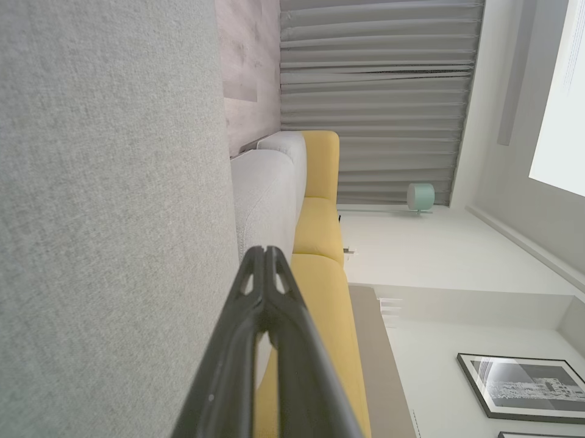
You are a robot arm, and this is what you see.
- depth margin the surface at (361,157) over the surface at (21,284) (cm): 358
- camera depth of the surface at (454,267) (cm): 232
- the surface at (361,157) → the surface at (557,207) length (cm): 186
